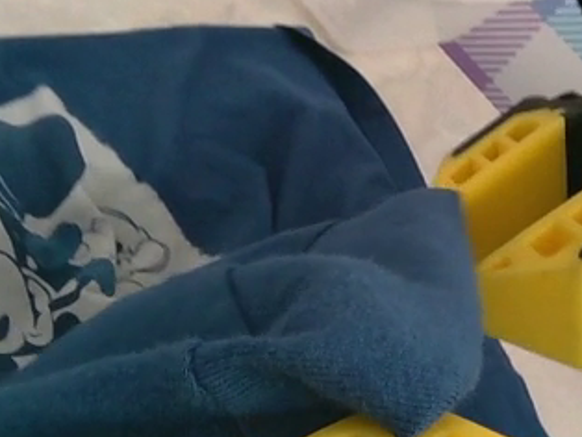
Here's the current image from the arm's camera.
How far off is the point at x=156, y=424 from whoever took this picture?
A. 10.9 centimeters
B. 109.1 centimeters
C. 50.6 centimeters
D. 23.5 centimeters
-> A.
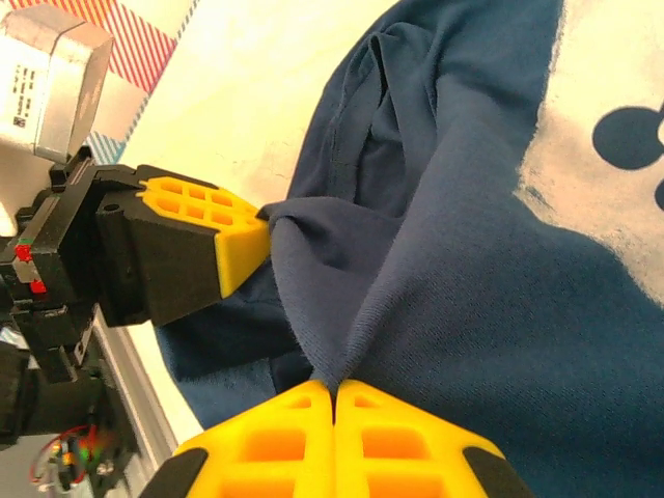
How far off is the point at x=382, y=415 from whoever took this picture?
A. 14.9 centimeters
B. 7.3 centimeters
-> B.
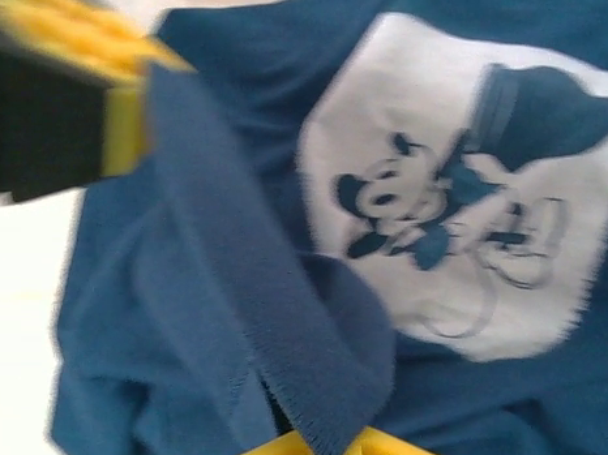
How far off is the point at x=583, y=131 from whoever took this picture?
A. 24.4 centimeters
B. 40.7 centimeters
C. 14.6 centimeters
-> A.
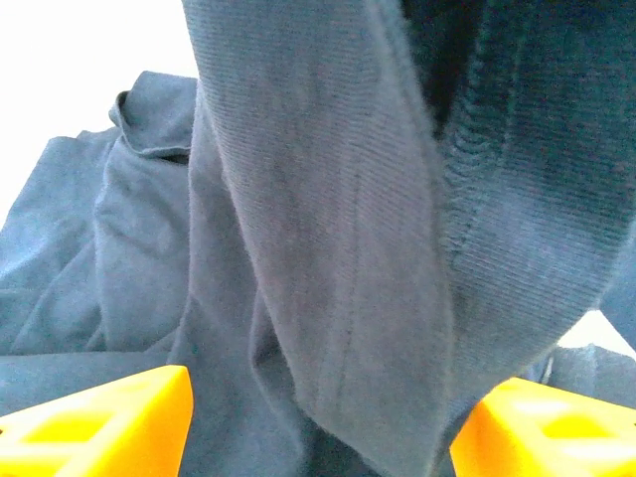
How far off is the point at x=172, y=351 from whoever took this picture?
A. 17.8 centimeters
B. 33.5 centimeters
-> A.
